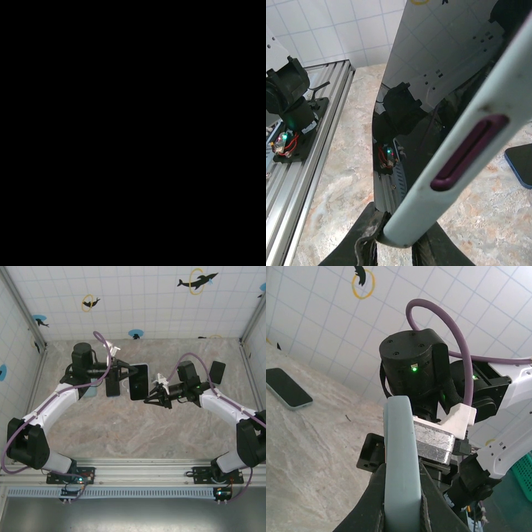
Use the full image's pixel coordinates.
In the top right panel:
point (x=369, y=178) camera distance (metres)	0.351
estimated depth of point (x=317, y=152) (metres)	0.418
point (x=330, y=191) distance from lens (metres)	0.345
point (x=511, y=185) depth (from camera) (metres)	0.303
